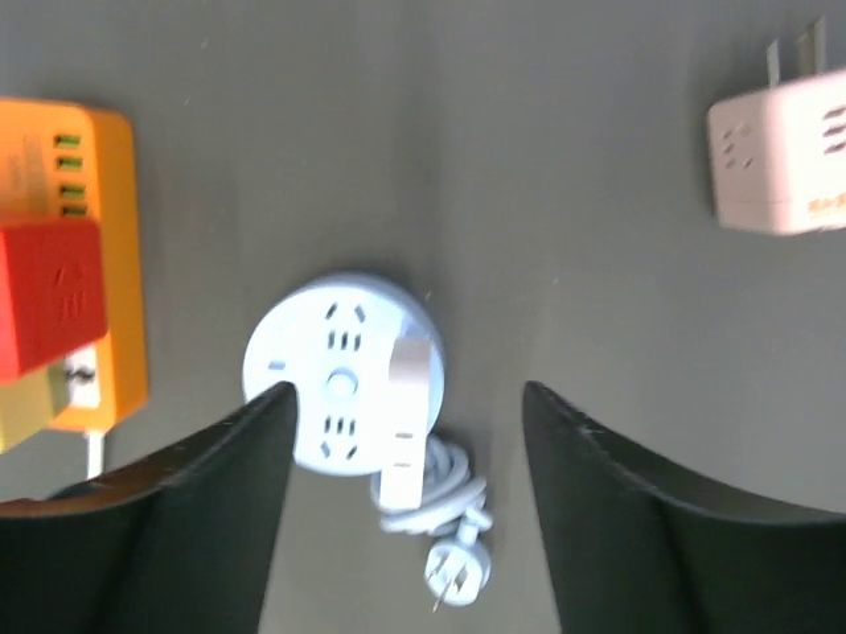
Suppose the white adapter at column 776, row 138 is rotated so it points at the orange power strip. Does it then point right or left in the camera's view?

Left

If this photo were turned upside down, which would then appear higher in it: the orange power strip or the red plug?

The red plug

If the gripper closed right now aiming at the red plug, on which side of the gripper, from the camera's view, would the red plug be left behind, right or left?

Left

Slicing the image top to bottom at a point between the red plug and the white adapter, would the white adapter be in the left or right half?

Right

Would shifting the gripper to the right, as the camera sees it, shrink its sideways misalignment with the orange power strip?

No

